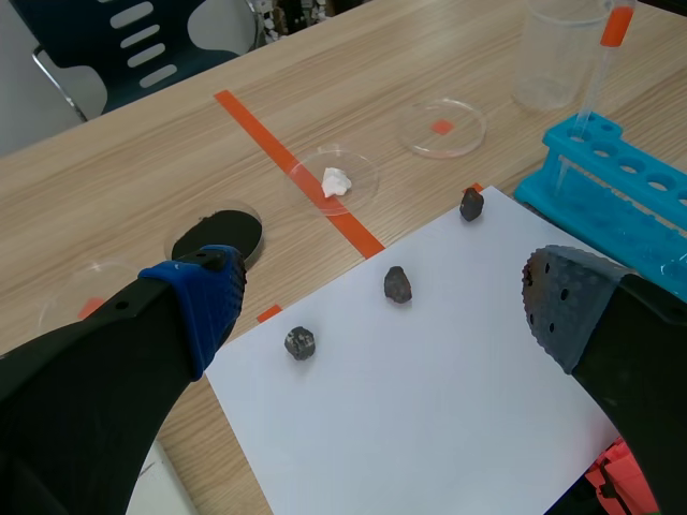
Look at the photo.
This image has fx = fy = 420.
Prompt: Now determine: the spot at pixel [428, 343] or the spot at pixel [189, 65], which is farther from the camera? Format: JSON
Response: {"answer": "spot at pixel [189, 65]"}

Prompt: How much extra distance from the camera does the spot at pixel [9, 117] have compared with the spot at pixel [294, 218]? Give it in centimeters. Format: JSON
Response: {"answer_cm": 53.1}

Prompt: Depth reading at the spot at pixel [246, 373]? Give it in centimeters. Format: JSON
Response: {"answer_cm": 30.3}

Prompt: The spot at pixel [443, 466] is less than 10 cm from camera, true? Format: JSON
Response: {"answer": false}

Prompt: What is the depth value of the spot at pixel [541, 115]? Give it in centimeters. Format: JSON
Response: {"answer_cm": 44.4}

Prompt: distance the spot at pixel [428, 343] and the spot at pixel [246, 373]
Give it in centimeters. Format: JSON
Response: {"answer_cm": 13.3}

